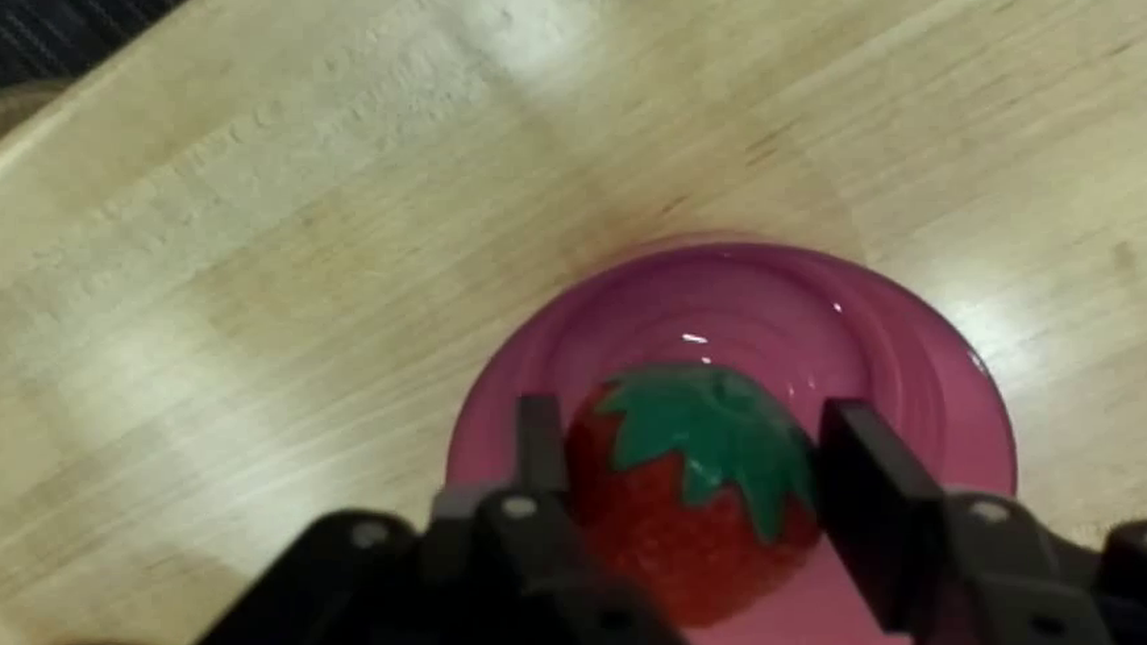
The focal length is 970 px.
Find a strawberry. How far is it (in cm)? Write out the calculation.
Position in the image: (682, 533)
Endpoints: (590, 394), (794, 570)
Size in the image = sqrt((794 - 590)^2 + (570 - 394)^2) = 269 px
Actual size: about 4.3 cm
Distance = focal length * actual size / size in the image = 970 * 4.3 / 269 = 15.5 cm
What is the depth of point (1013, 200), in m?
0.22
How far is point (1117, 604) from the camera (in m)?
0.11
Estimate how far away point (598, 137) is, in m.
0.22
